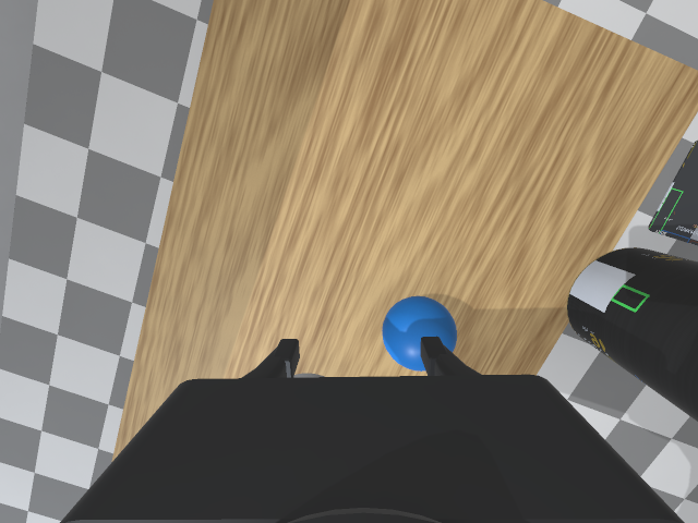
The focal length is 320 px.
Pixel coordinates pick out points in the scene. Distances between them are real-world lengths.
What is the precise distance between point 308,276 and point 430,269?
7.7cm

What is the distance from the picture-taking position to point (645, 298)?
0.15 meters

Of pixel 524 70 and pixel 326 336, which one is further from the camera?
pixel 326 336

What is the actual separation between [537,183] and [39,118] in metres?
0.29

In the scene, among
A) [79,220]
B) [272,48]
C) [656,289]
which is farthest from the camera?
[79,220]

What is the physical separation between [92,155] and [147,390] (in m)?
0.16

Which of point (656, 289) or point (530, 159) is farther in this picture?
point (530, 159)

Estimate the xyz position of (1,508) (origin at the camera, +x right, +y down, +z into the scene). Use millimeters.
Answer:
(-284, 202, 260)

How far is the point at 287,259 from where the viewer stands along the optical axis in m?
0.20

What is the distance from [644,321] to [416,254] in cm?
11.2

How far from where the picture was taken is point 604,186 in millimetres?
184

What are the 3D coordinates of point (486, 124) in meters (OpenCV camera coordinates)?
(0.077, -0.076, 0.177)

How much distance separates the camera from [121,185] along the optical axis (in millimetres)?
191

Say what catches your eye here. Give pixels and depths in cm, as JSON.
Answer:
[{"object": "ball", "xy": [413, 326], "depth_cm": 16.8}]

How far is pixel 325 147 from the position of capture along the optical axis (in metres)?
0.18

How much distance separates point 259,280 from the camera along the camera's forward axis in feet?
0.67

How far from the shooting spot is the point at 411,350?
6.60 inches

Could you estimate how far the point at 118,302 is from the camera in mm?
211
